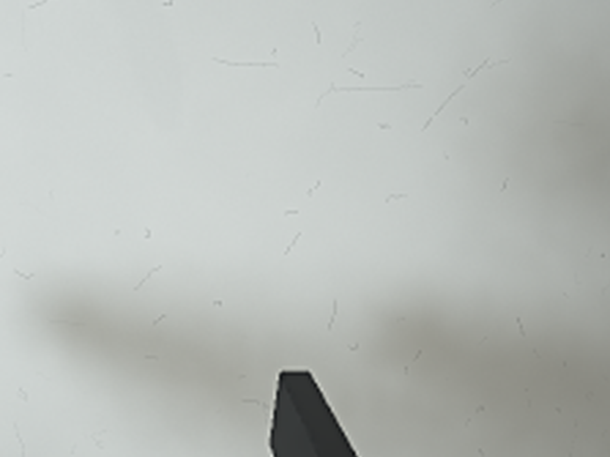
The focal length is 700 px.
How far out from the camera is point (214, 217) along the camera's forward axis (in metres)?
0.15

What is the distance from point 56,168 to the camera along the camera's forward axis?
140mm

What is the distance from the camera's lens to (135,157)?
0.14m

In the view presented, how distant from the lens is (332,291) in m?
0.17

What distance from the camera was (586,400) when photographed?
0.670 feet

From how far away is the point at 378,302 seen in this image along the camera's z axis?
6.75 inches

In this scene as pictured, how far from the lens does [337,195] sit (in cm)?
16.0

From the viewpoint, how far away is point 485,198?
0.17 metres
